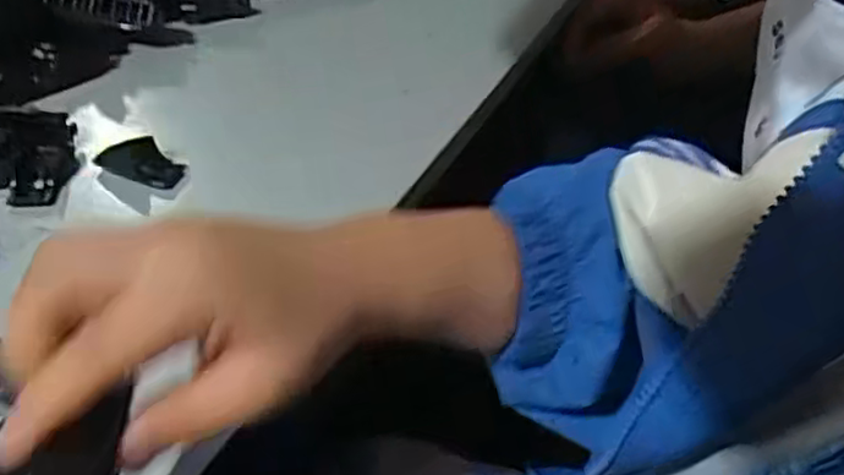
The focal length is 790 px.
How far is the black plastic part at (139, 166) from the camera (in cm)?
36.8
